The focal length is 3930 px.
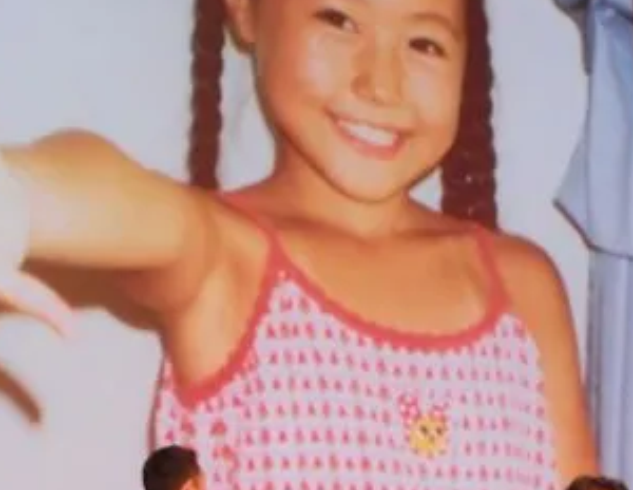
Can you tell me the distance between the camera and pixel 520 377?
34.5 ft

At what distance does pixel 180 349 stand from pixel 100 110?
0.62 meters

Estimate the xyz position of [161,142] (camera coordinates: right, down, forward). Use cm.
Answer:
(-39, -26, 985)

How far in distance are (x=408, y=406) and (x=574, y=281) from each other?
0.90 metres

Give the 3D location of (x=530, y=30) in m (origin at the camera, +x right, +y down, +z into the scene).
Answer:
(0.60, -0.60, 11.06)

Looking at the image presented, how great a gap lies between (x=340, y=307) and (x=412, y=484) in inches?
19.4

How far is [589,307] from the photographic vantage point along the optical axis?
1091 centimetres

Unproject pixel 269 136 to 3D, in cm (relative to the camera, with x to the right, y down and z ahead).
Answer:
(-12, -28, 1012)

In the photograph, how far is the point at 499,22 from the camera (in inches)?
432

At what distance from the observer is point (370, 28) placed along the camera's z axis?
1044cm

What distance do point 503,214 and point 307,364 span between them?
1003 millimetres

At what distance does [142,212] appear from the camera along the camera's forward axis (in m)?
9.75

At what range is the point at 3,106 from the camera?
31.1ft

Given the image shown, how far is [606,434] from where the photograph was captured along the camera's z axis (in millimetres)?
10815

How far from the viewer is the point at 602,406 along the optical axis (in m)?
10.8

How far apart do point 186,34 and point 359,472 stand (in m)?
1.20

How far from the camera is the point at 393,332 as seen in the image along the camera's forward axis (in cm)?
1022

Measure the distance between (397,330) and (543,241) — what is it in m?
0.76
